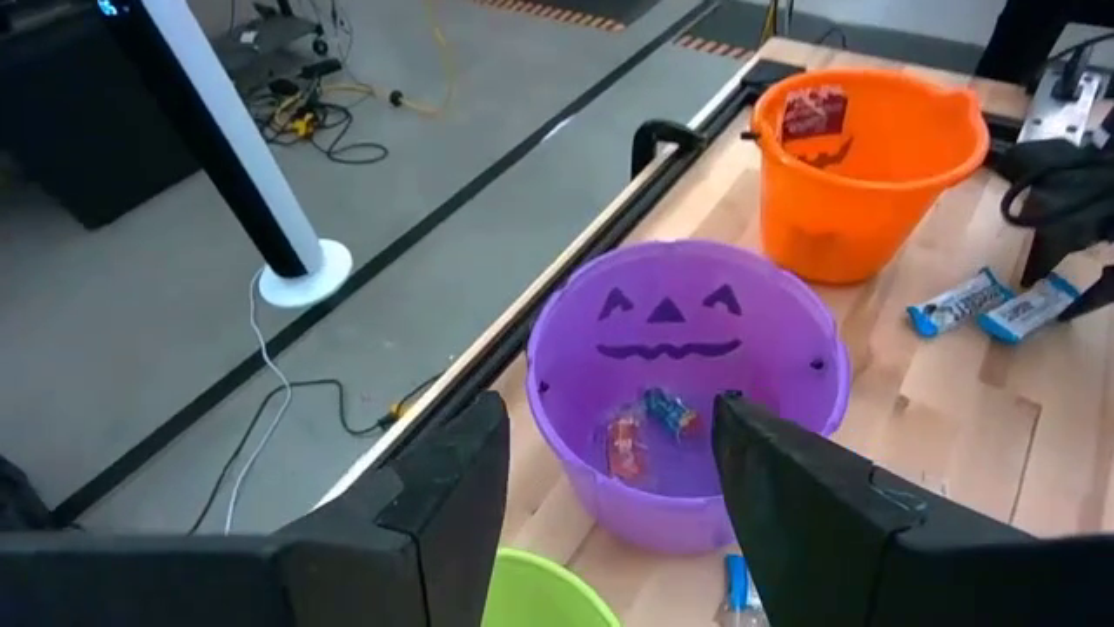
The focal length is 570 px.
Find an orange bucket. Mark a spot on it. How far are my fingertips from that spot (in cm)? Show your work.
Where the fingertips would meet: at (614, 417), depth ≈ 11.0 cm
Orange bucket: at (862, 147), depth ≈ 51.3 cm
Ahead = object depth − fingertip depth = 51.3 − 11.0 = 40.3 cm
Right of the fingertips ≈ 26.5 cm
Down from the fingertips ≈ -17.6 cm
Straight-line distance = √(ahead² + right² + down²) = √(40.3² + 26.5² + (-17.6)²) = 51.3 cm
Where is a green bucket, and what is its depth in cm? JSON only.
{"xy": [549, 598], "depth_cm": 27.7}
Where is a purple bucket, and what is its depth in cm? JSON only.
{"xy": [688, 392], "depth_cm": 43.3}
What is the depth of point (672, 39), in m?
2.592
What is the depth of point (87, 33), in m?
1.820
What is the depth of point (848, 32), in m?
2.501
